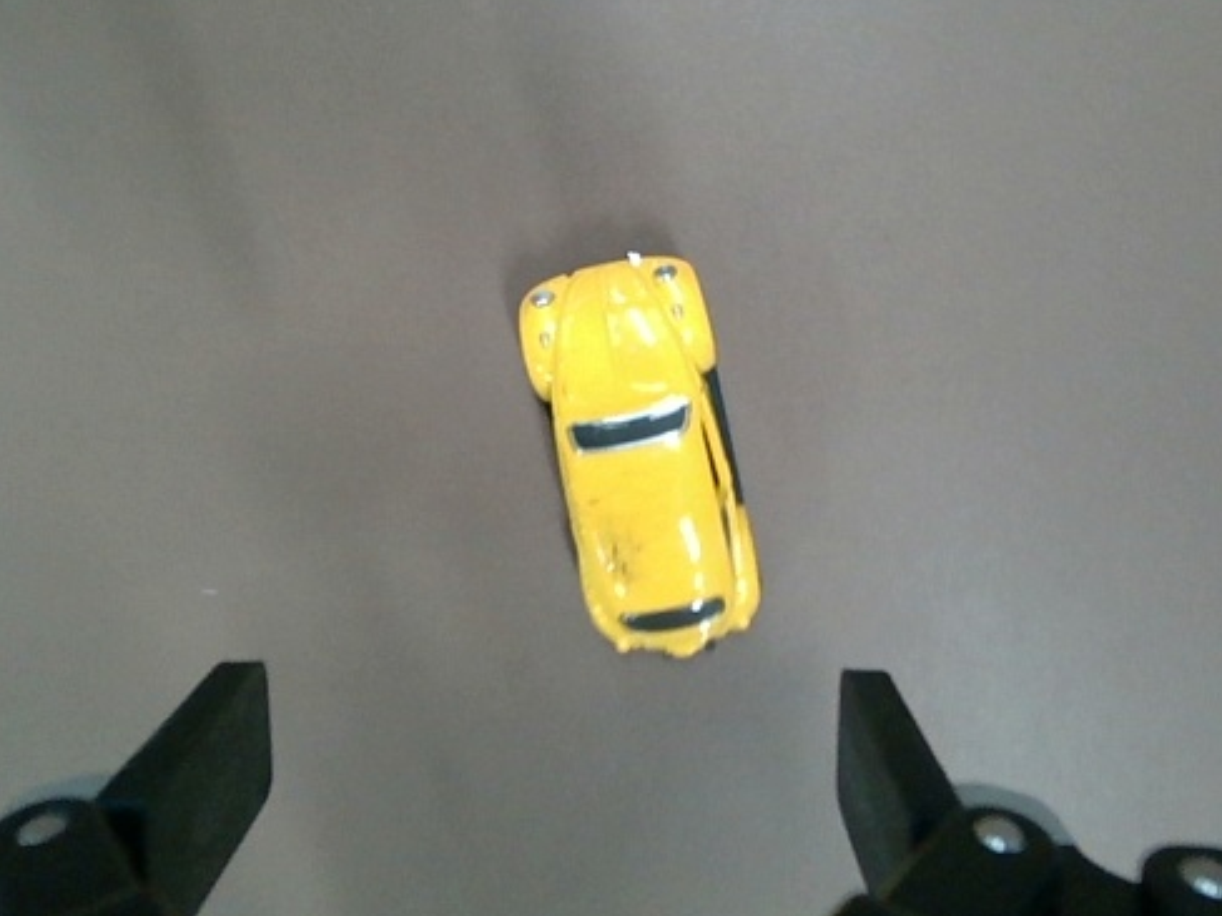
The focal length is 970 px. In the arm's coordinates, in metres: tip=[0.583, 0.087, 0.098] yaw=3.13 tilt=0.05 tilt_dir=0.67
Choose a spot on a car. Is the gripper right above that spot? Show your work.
Car: pixel (636, 463)
Where the gripper would land: (588, 544)
Offset right in the image ≈ 0.011 m
Offset up in the image ≈ 0.020 m
Image right, in the arm's axes = (cos(yaw), sin(yaw)) = (cos(3.13), sin(3.13)) = (-1.000, 0.012)
Image up, in the arm's axes = (-sin(yaw), cos(yaw)) = (-0.012, -1.000)
Move = offset right × image right + offset up × image up = 0.011 × (-1.000, 0.012) + 0.020 × (-0.012, -1.000) = (-0.011, -0.020) m
New position = tip + move = (0.583, 0.087) + (-0.011, -0.020) = (0.572, 0.067) m
Length of the move = √((-0.011)² + (-0.020)²) = 0.023 m
Lined up (within 0.02 m)? 0.023 ≥ 0.02, so no
